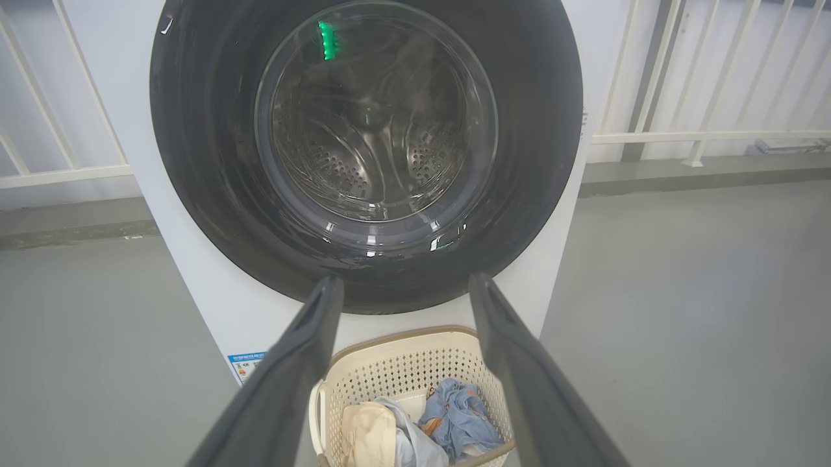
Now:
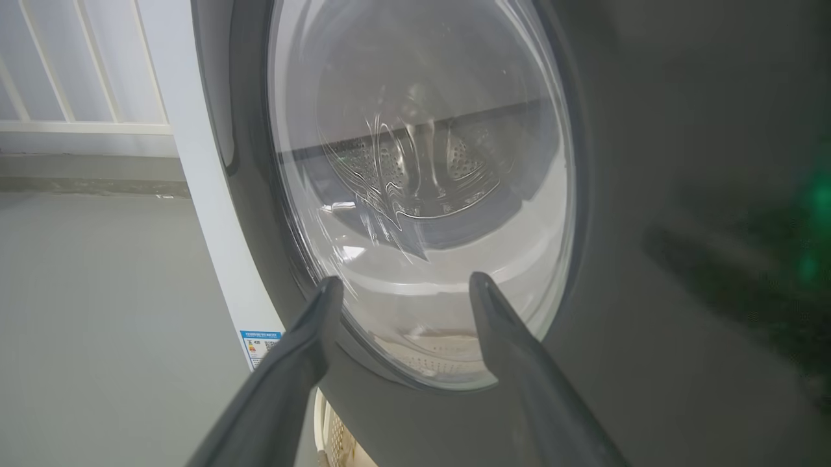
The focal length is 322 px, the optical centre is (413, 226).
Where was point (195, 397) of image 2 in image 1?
[192, 429]
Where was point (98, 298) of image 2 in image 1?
[79, 348]
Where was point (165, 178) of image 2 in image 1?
[131, 218]
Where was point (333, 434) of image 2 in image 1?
[331, 439]
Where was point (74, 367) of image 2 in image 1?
[66, 419]
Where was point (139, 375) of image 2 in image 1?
[132, 417]
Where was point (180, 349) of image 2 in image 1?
[171, 385]
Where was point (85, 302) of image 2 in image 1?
[66, 354]
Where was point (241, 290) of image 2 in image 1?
[223, 315]
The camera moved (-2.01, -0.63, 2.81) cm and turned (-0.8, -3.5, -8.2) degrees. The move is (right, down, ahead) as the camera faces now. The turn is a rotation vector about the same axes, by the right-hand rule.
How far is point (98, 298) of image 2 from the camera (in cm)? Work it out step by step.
In image 1: (79, 348)
Lens distortion: too large to triangulate
Depth ≈ 71.3 cm
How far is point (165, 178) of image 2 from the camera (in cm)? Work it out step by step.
In image 1: (131, 218)
Lens distortion: too large to triangulate
Depth ≈ 109.5 cm
